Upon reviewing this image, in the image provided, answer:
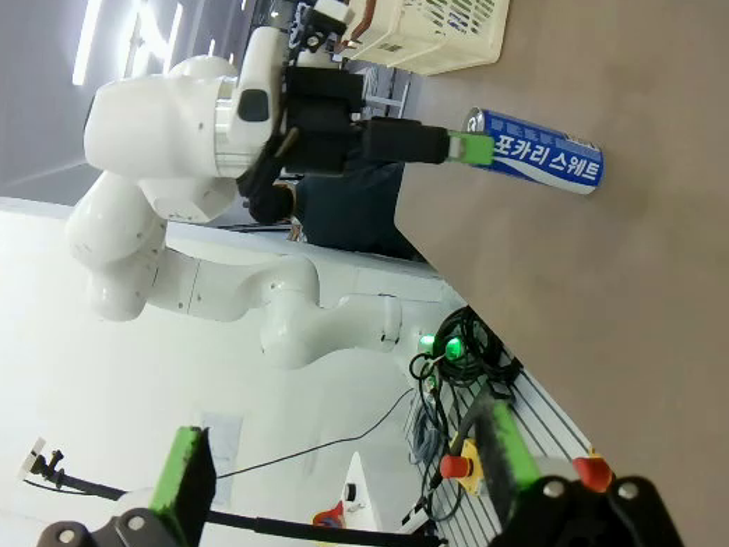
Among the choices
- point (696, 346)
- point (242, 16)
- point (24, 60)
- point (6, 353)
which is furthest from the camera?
point (242, 16)

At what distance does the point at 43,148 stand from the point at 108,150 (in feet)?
8.538

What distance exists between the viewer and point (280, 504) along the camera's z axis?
2123mm

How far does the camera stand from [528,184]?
0.571m

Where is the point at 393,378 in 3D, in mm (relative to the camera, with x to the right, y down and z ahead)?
(118, 429, 2020)

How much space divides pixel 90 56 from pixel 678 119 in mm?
3306

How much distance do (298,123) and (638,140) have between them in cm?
29.1

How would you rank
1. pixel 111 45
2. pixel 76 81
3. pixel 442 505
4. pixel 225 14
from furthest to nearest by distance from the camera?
pixel 225 14, pixel 111 45, pixel 76 81, pixel 442 505

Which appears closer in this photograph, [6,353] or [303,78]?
[303,78]

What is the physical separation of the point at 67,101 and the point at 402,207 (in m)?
2.504

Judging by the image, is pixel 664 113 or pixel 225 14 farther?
pixel 225 14

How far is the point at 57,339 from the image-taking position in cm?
176.4

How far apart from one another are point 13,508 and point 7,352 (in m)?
0.984

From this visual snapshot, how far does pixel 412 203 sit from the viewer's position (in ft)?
3.316

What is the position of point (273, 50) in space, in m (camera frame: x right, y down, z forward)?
(-0.066, -0.163, 0.339)

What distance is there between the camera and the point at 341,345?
945 mm

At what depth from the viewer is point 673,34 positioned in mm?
338

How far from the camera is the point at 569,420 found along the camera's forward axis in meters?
0.624

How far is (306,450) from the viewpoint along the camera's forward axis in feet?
6.764

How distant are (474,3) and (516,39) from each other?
0.272 feet

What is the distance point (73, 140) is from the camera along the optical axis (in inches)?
106.92

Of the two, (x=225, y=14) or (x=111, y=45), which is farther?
(x=225, y=14)

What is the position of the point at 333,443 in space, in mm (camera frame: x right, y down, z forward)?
(-129, 710, 2027)
